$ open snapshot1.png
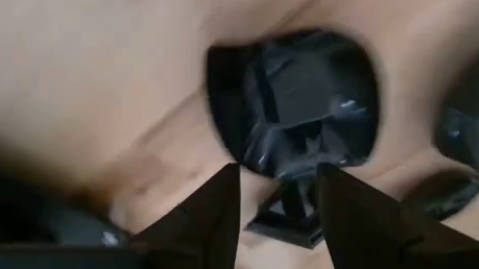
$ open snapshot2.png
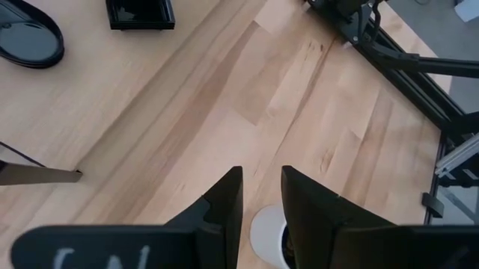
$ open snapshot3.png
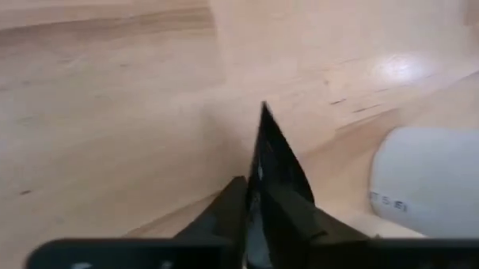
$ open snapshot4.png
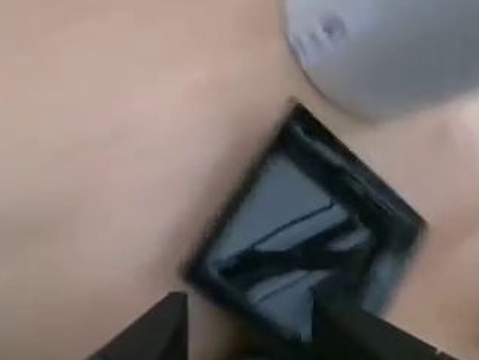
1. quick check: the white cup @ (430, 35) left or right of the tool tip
Right.
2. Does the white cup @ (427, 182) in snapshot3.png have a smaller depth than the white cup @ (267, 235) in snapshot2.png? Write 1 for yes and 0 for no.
1
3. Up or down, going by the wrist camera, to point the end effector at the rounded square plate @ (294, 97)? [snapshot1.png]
Up.
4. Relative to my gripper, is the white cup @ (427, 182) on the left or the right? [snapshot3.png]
Right.
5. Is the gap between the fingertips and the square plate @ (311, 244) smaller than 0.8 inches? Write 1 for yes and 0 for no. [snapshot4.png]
0
